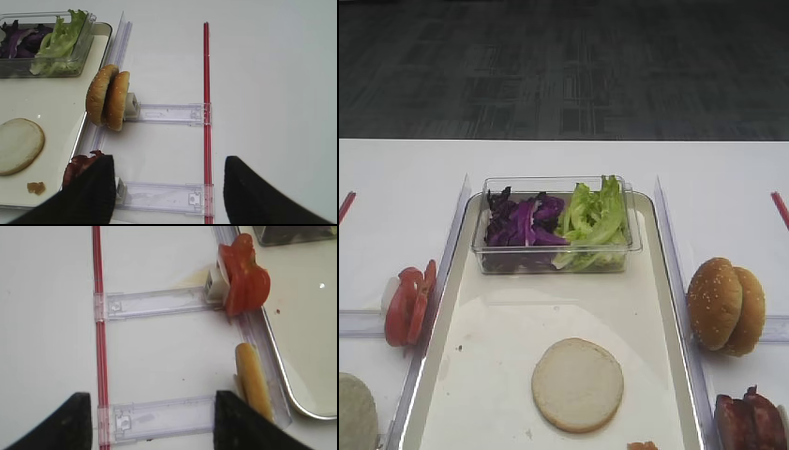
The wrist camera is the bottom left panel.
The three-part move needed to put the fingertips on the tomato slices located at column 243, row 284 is 4 inches to the right, 0 inches up and 9 inches forward.
